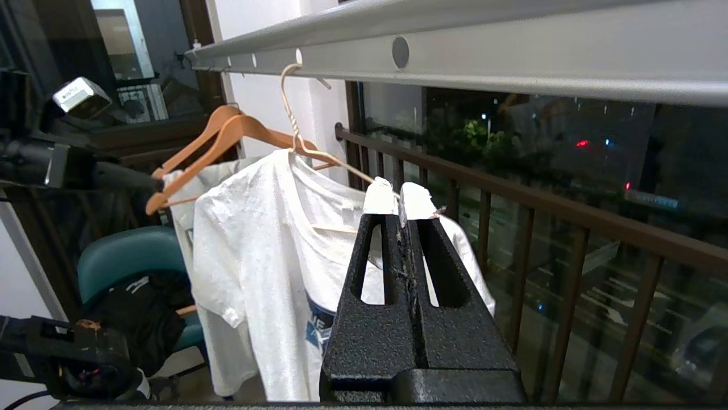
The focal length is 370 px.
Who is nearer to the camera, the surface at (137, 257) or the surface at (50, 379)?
The surface at (50, 379) is nearer.

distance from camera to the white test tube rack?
I can't see the white test tube rack here.

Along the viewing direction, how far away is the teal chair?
Roughly 47.7 inches from the viewpoint.

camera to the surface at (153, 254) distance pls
That's 48.6 inches.

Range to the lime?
I don't see the lime anywhere in the frame.

